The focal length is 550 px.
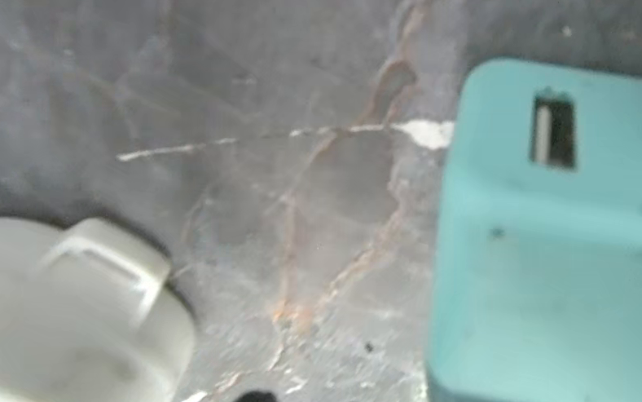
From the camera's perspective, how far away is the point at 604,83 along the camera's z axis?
0.059m

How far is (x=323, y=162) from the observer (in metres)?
0.091

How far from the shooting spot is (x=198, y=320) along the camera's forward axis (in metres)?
0.142

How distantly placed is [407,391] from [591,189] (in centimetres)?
9.9

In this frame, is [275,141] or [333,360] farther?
[333,360]

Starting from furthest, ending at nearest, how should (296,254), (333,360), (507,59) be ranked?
(333,360), (296,254), (507,59)

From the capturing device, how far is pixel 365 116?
0.081 meters

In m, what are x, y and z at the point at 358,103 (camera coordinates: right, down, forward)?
(0.006, -0.013, 0.080)

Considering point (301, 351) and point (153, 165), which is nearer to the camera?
point (153, 165)

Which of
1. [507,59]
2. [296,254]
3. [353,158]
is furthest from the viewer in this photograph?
[296,254]

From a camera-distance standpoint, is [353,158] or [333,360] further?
[333,360]

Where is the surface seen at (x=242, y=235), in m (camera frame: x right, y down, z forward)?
(-0.013, 0.005, 0.113)

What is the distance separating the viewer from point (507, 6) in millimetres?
61

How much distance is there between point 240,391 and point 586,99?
13.0cm

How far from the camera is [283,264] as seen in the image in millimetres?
116

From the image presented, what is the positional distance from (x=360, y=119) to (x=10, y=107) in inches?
2.36

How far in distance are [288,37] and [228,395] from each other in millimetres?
117

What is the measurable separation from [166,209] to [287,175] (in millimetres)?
29

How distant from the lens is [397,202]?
0.093 m

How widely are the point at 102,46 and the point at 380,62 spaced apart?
41 millimetres

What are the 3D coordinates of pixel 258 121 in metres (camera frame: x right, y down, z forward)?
(-0.009, -0.012, 0.090)

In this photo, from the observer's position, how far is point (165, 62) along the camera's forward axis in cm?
8.7

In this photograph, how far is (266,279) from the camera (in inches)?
4.79
